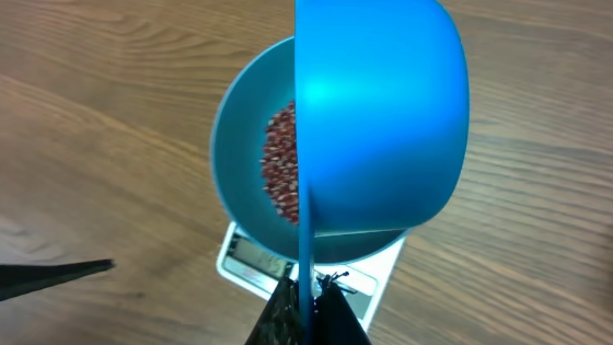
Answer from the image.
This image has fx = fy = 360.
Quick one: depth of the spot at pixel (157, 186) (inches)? 15.4 inches
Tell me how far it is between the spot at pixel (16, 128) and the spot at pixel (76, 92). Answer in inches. 3.8 inches
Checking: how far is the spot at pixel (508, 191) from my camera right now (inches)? 11.8 inches
